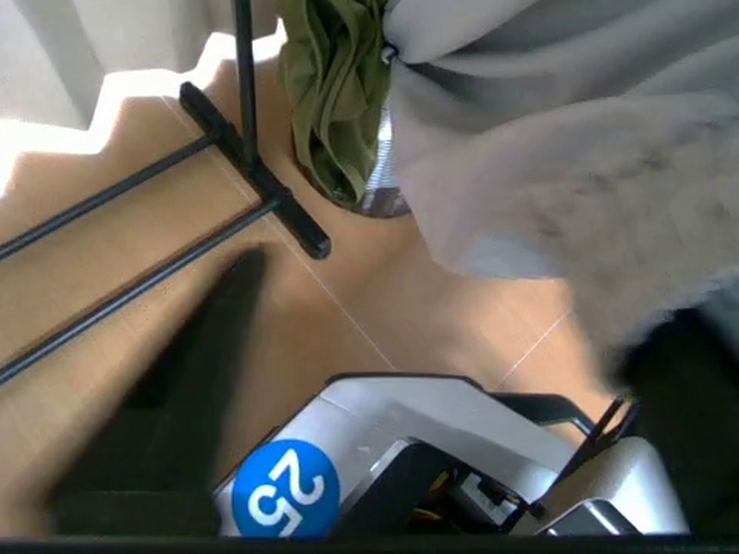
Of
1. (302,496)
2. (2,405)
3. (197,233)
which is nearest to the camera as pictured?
(302,496)

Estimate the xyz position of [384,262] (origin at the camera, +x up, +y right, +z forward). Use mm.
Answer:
(26, 25, 867)

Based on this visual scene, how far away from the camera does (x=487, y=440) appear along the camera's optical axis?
0.512 m

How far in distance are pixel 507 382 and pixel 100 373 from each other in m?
0.632

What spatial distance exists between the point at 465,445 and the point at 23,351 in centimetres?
62.9

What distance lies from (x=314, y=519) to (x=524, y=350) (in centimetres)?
53.7

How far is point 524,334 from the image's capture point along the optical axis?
885 millimetres

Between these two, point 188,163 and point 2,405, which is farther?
point 188,163

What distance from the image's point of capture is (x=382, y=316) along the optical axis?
0.836m

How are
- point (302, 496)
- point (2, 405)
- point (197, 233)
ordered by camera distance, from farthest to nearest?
point (197, 233)
point (2, 405)
point (302, 496)

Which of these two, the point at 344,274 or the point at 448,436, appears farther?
the point at 344,274

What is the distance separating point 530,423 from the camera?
20.72 inches

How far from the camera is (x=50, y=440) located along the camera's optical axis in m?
0.680

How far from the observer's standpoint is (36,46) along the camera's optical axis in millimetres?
688

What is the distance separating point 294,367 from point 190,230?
28.3cm

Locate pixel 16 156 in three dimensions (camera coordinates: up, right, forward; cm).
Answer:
(19.3, -56.4, 81.0)

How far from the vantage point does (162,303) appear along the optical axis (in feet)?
2.531

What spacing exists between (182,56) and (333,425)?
2.375 feet

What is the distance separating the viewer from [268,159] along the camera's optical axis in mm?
881

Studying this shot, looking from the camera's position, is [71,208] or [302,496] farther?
[71,208]

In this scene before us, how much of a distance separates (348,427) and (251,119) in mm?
485

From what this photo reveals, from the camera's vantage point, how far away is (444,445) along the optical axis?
503 mm

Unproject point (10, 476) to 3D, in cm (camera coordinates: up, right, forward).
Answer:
(-25.9, -46.6, 65.7)
